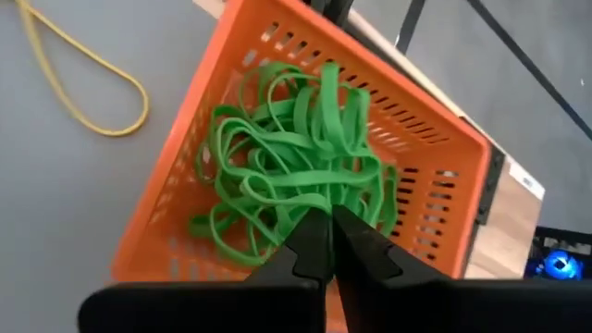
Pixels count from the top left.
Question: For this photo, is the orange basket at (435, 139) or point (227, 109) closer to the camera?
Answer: The closer one is point (227, 109).

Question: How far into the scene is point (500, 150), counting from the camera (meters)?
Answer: Depth: 0.237 m.

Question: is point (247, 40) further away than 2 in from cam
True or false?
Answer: True

